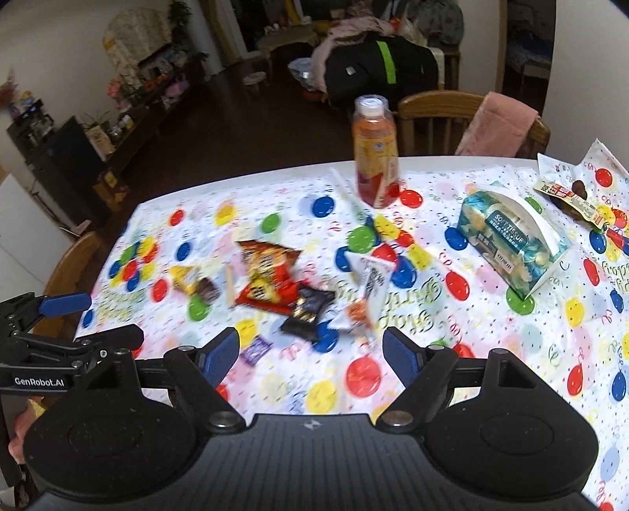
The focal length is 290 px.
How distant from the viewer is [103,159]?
6.485 ft

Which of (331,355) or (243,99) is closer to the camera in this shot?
(331,355)

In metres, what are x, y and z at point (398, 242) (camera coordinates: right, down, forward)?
(0.130, -0.029, 0.426)

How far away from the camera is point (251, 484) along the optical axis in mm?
38

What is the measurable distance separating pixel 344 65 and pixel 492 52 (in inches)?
41.59

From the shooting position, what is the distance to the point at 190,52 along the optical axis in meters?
3.250

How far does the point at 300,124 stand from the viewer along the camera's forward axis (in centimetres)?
210.0

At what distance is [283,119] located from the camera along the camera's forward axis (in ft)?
7.208

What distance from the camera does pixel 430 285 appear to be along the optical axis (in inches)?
14.65

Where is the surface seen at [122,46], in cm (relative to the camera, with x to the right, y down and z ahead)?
(-206.9, -235.9, 204.1)

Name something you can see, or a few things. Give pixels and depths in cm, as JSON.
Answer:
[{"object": "purple candy", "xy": [256, 349], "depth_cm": 38.4}, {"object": "tissue box", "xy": [511, 245], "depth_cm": 31.6}]

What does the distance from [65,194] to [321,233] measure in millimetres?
2359

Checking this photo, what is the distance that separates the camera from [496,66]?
4.544 ft

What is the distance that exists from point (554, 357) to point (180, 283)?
1.864 ft

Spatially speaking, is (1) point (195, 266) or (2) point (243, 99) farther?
(2) point (243, 99)

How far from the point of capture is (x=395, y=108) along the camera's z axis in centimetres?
168.2

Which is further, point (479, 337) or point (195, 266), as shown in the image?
point (195, 266)

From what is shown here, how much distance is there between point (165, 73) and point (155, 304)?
380.9 cm
